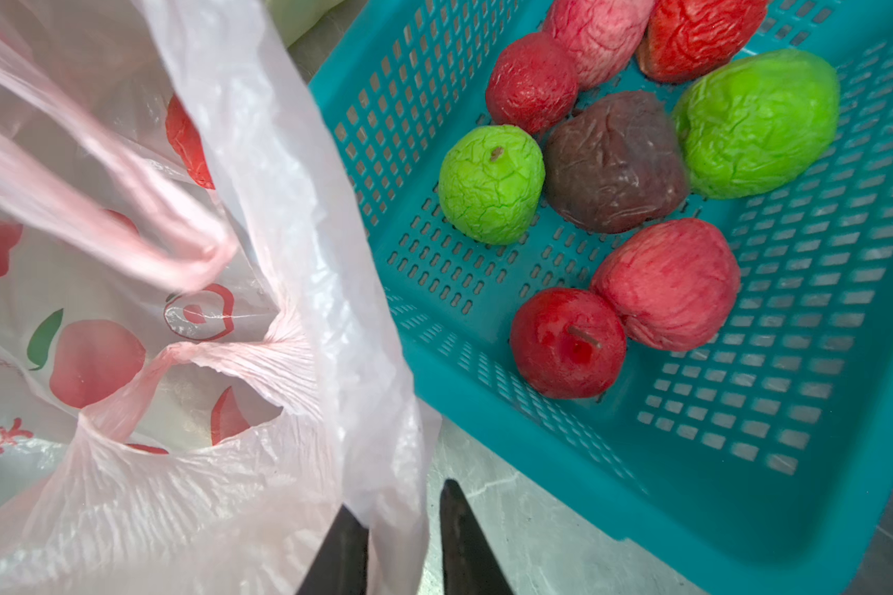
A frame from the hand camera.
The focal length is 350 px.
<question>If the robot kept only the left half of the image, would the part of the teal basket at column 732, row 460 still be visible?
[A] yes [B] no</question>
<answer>B</answer>
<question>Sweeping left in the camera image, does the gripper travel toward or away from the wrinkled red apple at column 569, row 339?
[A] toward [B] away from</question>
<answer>B</answer>
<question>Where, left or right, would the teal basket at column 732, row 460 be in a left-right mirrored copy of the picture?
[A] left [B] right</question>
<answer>A</answer>
